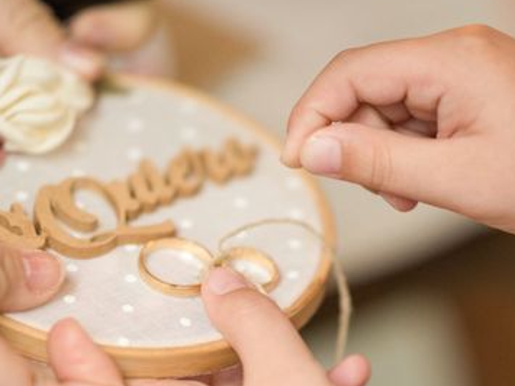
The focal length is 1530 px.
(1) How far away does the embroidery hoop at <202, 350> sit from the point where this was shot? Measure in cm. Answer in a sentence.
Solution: The embroidery hoop at <202, 350> has a depth from the camera of 40.7 cm.
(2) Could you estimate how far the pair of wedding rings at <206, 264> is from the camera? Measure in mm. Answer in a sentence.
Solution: The depth of the pair of wedding rings at <206, 264> is 431 mm.
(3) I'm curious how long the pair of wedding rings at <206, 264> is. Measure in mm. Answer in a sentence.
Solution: The actual length of the pair of wedding rings at <206, 264> is close to 39 mm.
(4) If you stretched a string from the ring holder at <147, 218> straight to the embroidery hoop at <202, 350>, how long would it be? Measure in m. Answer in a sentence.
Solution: The straight-line distance between the ring holder at <147, 218> and the embroidery hoop at <202, 350> is 0.054 m.
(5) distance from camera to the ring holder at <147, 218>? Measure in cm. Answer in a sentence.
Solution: From the lens, the ring holder at <147, 218> is about 44.2 cm away.
